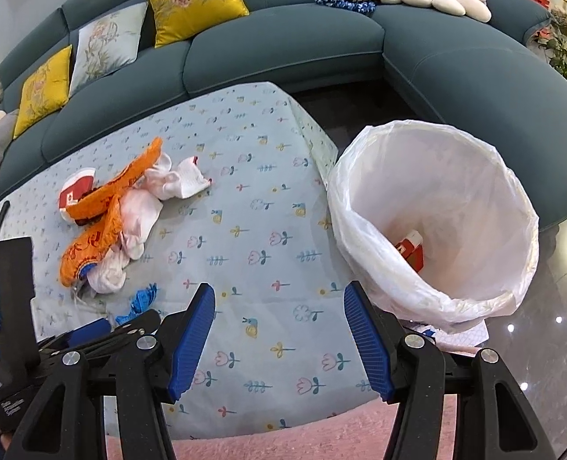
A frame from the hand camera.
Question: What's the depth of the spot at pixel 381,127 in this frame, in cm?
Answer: 30.4 centimetres

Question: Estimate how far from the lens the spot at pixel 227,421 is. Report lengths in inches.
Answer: 7.8 inches

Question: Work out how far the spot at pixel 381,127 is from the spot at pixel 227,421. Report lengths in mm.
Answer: 359 millimetres

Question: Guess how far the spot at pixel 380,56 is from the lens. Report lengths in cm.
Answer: 74.8 centimetres

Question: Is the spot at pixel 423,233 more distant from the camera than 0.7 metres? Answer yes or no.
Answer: No

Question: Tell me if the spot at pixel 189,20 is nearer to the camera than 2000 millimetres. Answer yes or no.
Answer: Yes

